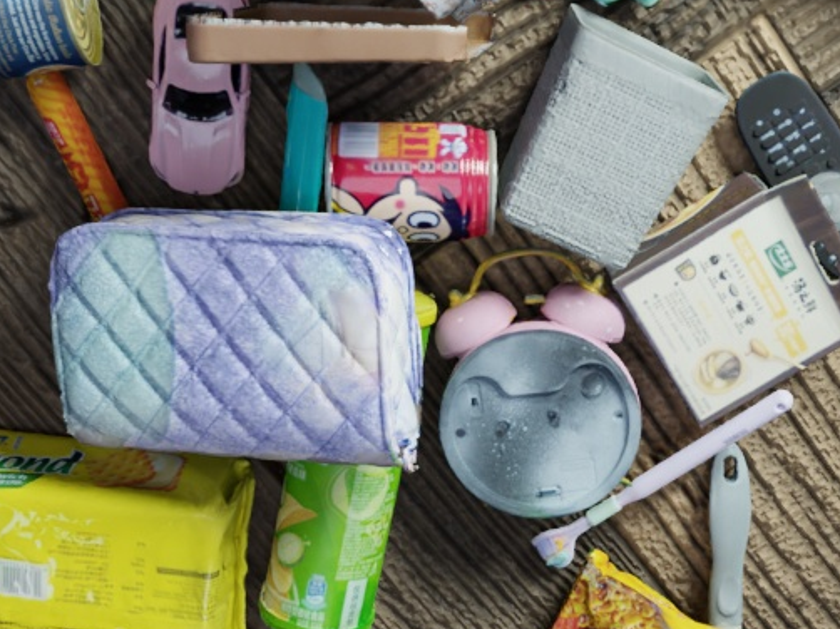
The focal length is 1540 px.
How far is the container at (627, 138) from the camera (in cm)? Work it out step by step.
Endpoints: (655, 42), (553, 243)
True size ~ 12.5 cm
Size in pixels = sqrt((655 - 553)**2 + (243 - 42)**2) = 225 px
Depth = focal length * true size / size in pixels = 1540 * 12.5 / 225 = 85.6 cm
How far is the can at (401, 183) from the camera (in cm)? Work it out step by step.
Endpoints: (325, 182), (496, 182)
True size ~ 9.6 cm
Size in pixels = 496 - 325 = 171 px
Depth = focal length * true size / size in pixels = 1540 * 9.6 / 171 = 86.5 cm
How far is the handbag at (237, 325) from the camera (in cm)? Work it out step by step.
Endpoints: (51, 318), (423, 346)
True size ~ 19.9 cm
Size in pixels = sqrt((423 - 51)**2 + (346 - 318)**2) = 373 px
Depth = focal length * true size / size in pixels = 1540 * 19.9 / 373 = 82.2 cm
